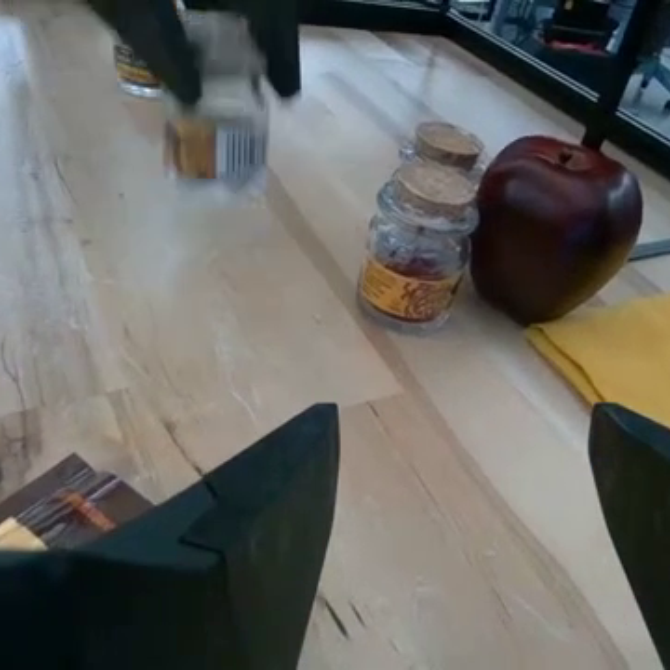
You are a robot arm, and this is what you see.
To bring the jar seen at x=425, y=220 into the middle of the view after focusing on the dark red apple seen at x=557, y=194, should I tell the operator to pan left or right?
[a] right
[b] left
[b] left

If the dark red apple seen at x=557, y=194 were turned to face toward the jar seen at x=425, y=220, which way would it face in the image, right or left?
[a] left
[b] right
[a] left

